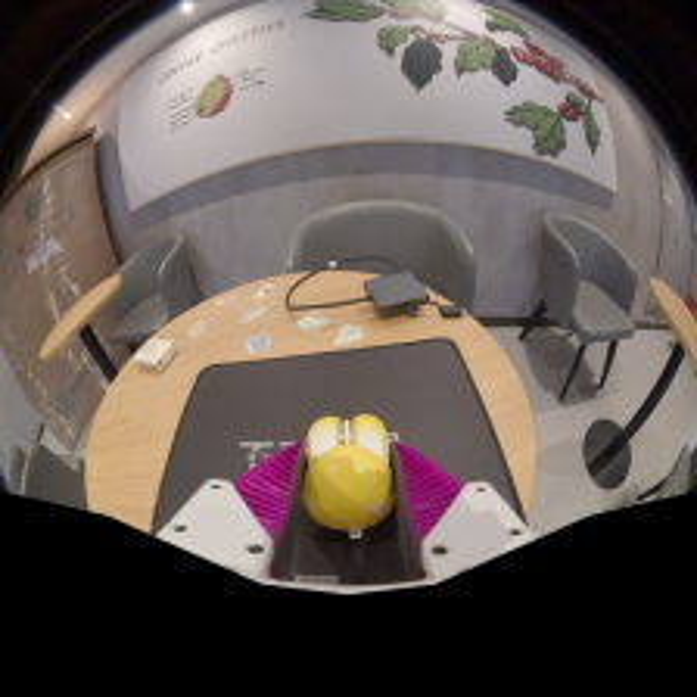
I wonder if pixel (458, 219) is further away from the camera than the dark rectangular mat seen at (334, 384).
Yes.

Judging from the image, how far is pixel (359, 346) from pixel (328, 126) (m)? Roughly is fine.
1.14 metres.

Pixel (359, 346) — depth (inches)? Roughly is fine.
12 inches.

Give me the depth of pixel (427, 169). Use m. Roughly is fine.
1.00 metres.

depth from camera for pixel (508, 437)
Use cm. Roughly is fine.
20 centimetres.

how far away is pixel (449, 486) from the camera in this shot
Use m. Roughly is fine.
0.10 metres.

